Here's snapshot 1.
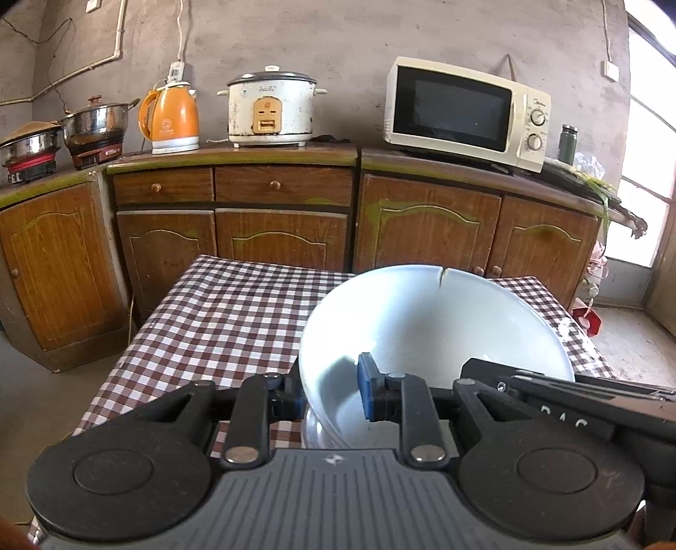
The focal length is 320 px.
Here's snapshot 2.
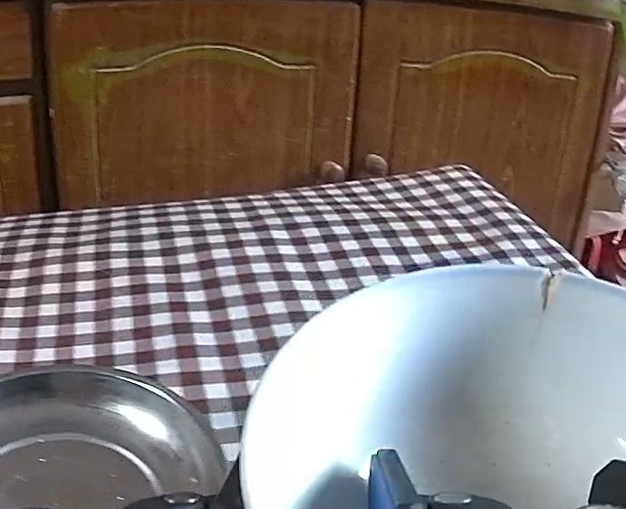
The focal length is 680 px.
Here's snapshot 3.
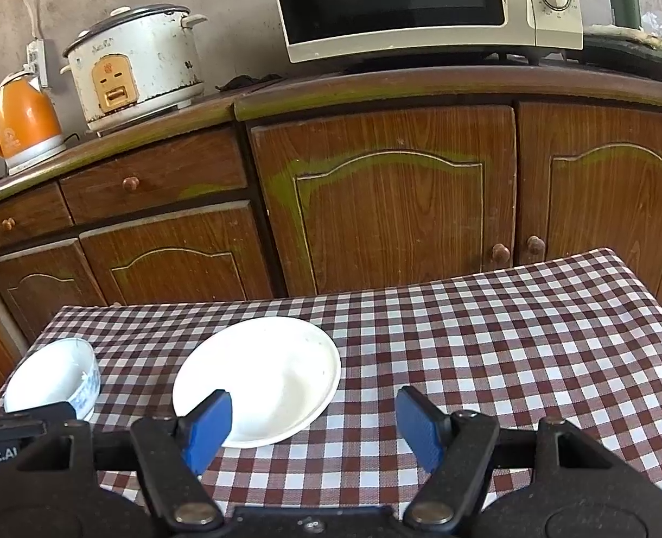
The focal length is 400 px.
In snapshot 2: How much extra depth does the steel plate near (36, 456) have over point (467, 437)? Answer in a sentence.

Compared with point (467, 437), the steel plate near (36, 456) is farther from the lens by 20.9 centimeters.

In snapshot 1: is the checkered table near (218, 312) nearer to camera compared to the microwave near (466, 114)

yes

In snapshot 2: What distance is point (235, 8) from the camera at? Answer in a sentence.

The range from the camera to point (235, 8) is 75.3 centimeters.

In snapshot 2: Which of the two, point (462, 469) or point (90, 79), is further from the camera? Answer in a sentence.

Of the two, point (462, 469) and point (90, 79), the farther is point (90, 79).

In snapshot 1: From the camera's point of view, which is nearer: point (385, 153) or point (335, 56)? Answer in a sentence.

In the depth comparison of point (385, 153) and point (335, 56), the closer one is point (385, 153).

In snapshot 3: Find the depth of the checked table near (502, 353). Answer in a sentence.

The distance between the lens and the checked table near (502, 353) is 38.0 centimeters.

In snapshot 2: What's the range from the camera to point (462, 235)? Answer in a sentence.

In camera coordinates, point (462, 235) has a depth of 68.2 centimeters.

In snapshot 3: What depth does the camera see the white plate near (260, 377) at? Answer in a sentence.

The distance between the lens and the white plate near (260, 377) is 38.8 centimeters.

